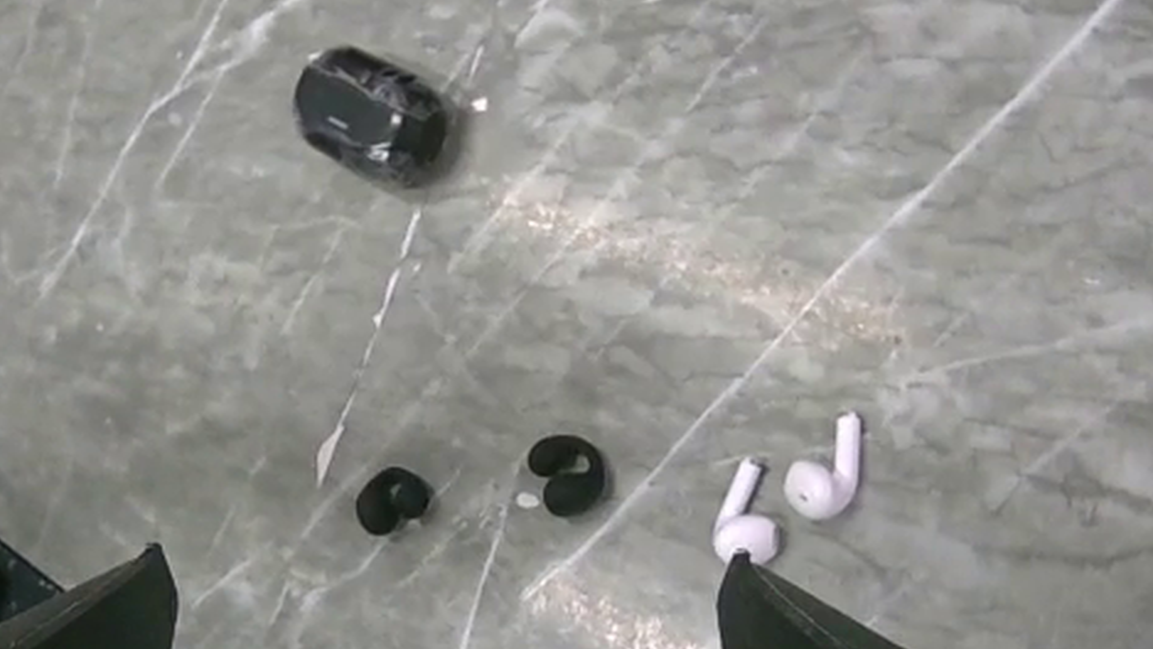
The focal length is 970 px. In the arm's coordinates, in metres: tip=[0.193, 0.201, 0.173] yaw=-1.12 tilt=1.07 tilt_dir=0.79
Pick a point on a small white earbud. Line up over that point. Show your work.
Small white earbud: pixel (817, 492)
Where the gripper would land: (751, 569)
Gap right in the picture ≈ 0.021 m
Gap up in the picture ≈ 0.021 m
Picture right, in the arm's axes = (cos(yaw), sin(yaw)) = (cos(-1.12), sin(-1.12)) = (0.436, -0.900)
Picture up, in the arm's axes = (-sin(yaw), cos(yaw)) = (0.900, 0.436)
Move = gap right × picture right + gap up × picture up = 0.021 × (0.436, -0.900) + 0.021 × (0.900, 0.436) = (0.028, -0.010) m
Target = tip + move = (0.193, 0.201) + (0.028, -0.010) = (0.221, 0.191) m
Distance to move = √(0.028² + (-0.010)²) = 0.030 m
Lined up before the move (within 0.02 m)? 0.030 ≥ 0.02, so no
